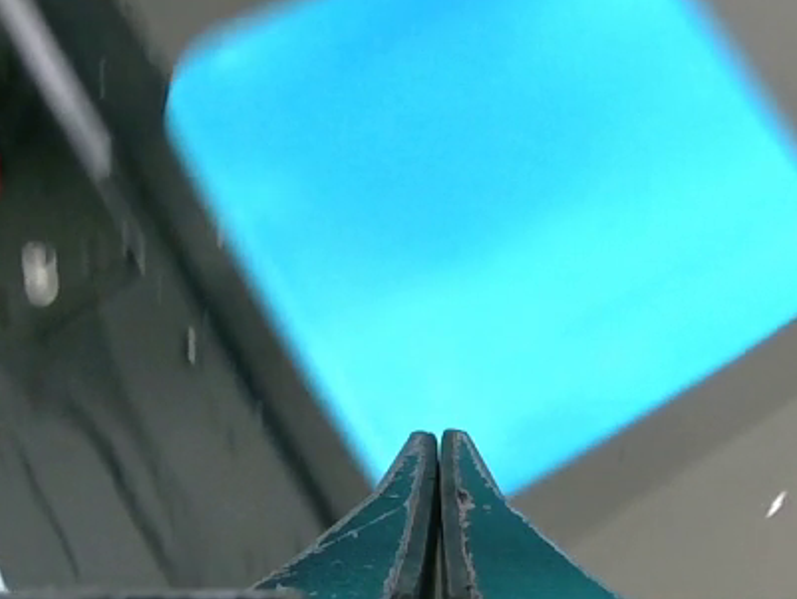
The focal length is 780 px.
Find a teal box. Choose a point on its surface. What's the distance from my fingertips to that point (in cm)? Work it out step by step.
Where the fingertips would meet: pixel (439, 449), depth ≈ 14.9 cm
Teal box: pixel (509, 178), depth ≈ 26.5 cm
Ahead = object depth - fingertip depth = 26.5 - 14.9 = 11.6 cm
Right of the fingertips ≈ 2.1 cm
Down from the fingertips ≈ -7.6 cm
Total distance = √(ahead² + right² + down²) = √(11.6² + 2.1² + (-7.6)²) = 14.0 cm
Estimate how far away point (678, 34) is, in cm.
27.9
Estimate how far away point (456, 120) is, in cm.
26.8
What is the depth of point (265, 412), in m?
0.320
